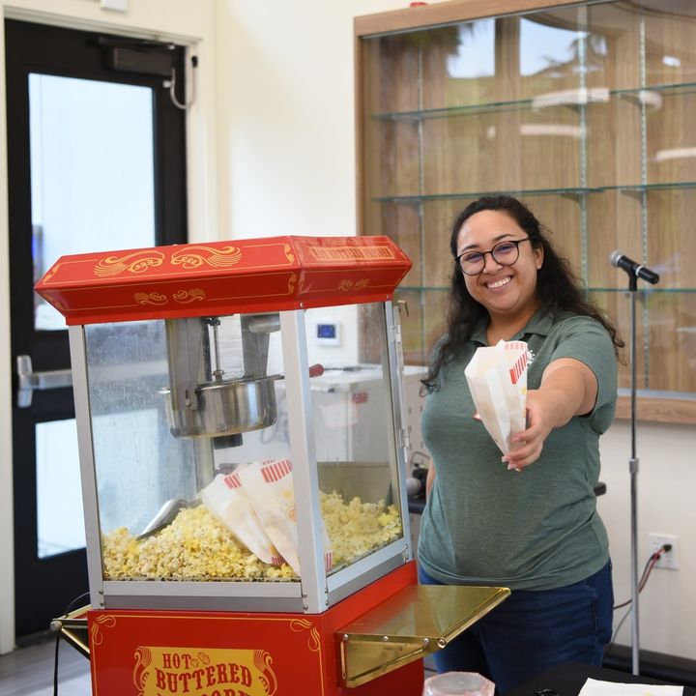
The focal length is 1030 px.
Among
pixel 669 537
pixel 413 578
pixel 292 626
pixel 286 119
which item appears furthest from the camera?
pixel 286 119

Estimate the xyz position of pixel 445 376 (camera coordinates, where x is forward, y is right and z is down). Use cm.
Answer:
(198, 19, 5)

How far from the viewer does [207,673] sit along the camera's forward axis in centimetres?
148

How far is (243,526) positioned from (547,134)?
236 centimetres

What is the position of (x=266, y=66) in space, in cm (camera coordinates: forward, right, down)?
(418, -33, -114)

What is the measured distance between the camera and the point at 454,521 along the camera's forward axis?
190cm

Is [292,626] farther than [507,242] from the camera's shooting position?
No

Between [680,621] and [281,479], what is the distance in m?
2.18

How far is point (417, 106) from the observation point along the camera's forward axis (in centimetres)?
376

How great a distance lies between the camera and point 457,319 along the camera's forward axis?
205cm

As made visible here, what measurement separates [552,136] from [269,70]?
130 cm

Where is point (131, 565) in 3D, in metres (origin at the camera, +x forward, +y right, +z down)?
(1.55, -0.33, 0.33)

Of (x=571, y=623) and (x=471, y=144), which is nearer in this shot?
(x=571, y=623)

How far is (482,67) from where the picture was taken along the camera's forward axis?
3.60 meters

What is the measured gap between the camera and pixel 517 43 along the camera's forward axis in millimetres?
3506

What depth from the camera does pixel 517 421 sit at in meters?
1.44

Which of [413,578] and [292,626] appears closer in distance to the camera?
[292,626]

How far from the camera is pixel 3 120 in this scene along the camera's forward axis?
369 cm

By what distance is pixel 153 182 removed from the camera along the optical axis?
14.3ft

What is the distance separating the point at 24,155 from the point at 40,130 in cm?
13

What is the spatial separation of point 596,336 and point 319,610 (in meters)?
0.70

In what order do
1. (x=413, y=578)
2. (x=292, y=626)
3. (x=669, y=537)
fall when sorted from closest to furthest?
(x=292, y=626) → (x=413, y=578) → (x=669, y=537)

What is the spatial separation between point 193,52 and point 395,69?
100 centimetres
